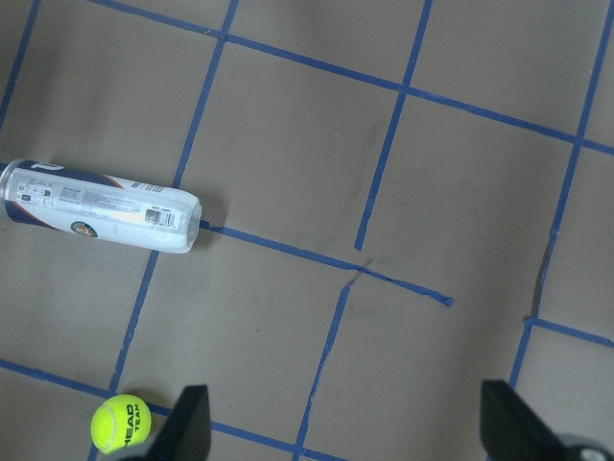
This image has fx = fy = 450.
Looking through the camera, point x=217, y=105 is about fifty-seven centimetres away.
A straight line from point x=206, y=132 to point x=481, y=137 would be thirty-five centimetres long.
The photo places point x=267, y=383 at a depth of fifty-six centimetres.
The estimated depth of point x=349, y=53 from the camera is fifty-eight centimetres.
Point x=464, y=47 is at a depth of fifty-eight centimetres.
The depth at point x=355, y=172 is fifty-seven centimetres.
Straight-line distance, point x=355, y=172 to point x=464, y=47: twenty-two centimetres.
